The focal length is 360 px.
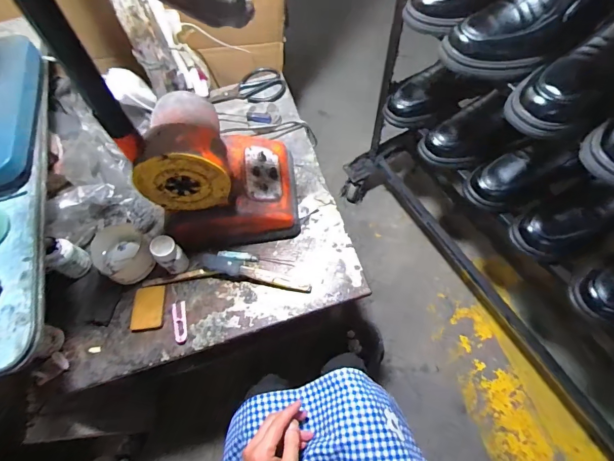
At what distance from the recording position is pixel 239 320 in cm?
59.3

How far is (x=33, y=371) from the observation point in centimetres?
54.9

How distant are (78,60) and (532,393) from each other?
110.4 centimetres

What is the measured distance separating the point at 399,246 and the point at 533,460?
581 millimetres

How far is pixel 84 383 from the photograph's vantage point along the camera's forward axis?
54.3cm

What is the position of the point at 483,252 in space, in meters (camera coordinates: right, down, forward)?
(0.523, 0.064, 1.065)

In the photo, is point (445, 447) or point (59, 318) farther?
point (445, 447)

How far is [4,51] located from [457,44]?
2.175 feet

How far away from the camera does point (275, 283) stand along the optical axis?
1.983ft

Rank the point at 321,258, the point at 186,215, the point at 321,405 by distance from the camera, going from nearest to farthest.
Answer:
1. the point at 321,405
2. the point at 186,215
3. the point at 321,258

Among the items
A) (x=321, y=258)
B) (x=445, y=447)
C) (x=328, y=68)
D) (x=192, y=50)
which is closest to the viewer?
(x=321, y=258)

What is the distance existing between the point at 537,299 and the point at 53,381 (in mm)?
1043

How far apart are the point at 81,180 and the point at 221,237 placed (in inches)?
10.28

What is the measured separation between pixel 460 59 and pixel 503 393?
0.767m

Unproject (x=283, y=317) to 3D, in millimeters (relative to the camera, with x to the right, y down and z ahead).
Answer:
(-38, 143, 589)

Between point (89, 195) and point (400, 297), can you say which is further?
point (400, 297)

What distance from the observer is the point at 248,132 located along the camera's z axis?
2.469ft

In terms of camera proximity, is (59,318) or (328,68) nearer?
(59,318)

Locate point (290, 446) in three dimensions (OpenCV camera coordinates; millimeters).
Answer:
(-20, 259, 431)

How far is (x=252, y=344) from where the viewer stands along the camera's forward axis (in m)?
0.916

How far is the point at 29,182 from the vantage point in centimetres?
50.1

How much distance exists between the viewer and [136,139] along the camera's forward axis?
46.7cm

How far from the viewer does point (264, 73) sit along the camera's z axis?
0.835 metres
